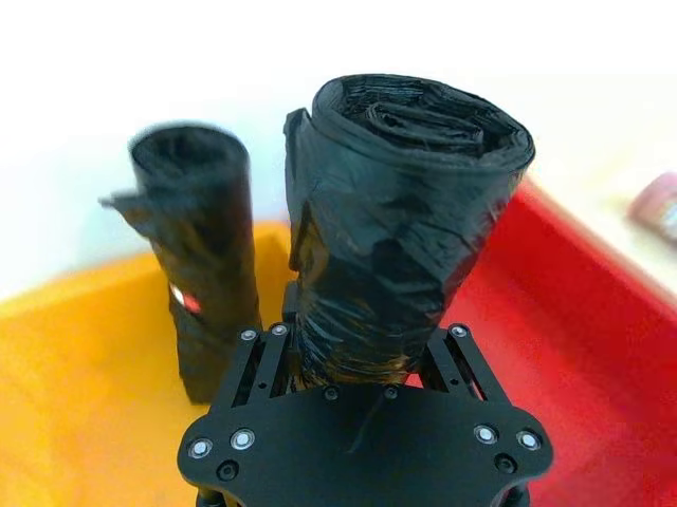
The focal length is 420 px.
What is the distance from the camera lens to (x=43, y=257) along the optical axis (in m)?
0.218

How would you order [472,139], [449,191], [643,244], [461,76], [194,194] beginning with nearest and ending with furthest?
[449,191]
[472,139]
[194,194]
[461,76]
[643,244]

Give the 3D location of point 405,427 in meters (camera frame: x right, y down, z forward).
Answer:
(0.017, 0.044, 0.105)

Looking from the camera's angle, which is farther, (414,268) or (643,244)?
(643,244)

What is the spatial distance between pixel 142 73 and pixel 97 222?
8.2cm

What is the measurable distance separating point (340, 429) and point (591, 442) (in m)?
0.241

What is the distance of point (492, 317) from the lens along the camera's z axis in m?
0.327

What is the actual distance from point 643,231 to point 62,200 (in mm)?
486

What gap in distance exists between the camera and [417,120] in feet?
0.370

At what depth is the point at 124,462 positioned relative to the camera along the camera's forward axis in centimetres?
23.3

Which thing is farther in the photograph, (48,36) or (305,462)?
(48,36)

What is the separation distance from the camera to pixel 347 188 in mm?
88

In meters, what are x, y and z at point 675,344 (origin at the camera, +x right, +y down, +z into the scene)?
(0.206, 0.055, 0.251)

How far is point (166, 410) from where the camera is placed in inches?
10.07

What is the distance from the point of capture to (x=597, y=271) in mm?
283

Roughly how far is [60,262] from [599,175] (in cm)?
48.3

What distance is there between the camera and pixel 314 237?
102 millimetres

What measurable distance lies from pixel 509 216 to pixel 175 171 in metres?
0.268

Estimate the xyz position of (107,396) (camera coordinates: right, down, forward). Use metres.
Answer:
(-0.142, 0.088, 0.255)

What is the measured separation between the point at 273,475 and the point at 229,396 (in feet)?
0.113

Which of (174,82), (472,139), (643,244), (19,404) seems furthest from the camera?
(643,244)

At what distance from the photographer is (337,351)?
12.4 cm
